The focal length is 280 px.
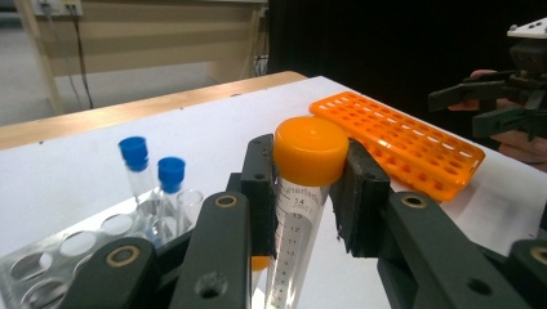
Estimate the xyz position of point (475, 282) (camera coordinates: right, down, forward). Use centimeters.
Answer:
(3.6, 2.3, 5.0)

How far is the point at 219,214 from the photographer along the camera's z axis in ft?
0.226

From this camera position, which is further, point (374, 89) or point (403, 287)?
point (374, 89)

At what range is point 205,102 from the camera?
1.841ft

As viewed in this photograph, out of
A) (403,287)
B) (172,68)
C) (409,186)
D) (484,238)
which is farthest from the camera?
(172,68)

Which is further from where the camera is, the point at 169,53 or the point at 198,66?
the point at 198,66

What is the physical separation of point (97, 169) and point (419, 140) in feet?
1.412

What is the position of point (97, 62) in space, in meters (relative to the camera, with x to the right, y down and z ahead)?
(-0.873, -0.459, 1.380)

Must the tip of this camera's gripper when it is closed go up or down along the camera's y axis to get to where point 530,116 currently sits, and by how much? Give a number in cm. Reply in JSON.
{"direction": "up", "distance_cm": 3.8}

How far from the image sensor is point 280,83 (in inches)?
27.68

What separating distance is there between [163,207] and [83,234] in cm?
5.0

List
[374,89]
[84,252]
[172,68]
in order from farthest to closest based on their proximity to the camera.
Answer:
[172,68]
[374,89]
[84,252]

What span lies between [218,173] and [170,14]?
1451mm

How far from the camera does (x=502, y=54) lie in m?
0.881

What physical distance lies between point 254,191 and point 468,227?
1.198ft

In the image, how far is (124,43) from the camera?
4.641 feet

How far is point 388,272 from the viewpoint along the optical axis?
7.5cm

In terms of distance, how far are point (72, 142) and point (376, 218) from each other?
1.359 ft

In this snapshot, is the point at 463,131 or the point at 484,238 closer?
the point at 484,238

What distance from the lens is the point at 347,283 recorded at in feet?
0.842

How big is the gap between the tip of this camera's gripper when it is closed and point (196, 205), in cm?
7.8

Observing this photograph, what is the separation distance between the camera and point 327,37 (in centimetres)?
140.0

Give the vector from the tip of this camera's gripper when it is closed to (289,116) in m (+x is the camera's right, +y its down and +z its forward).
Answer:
(0.020, -0.072, 0.403)

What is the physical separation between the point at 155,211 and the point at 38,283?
72mm

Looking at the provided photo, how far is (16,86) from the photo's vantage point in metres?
1.840

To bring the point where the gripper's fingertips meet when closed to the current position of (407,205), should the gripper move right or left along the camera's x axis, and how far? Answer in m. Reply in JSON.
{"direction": "right", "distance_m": 0.025}

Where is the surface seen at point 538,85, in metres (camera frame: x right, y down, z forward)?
(0.276, -0.072, 0.290)
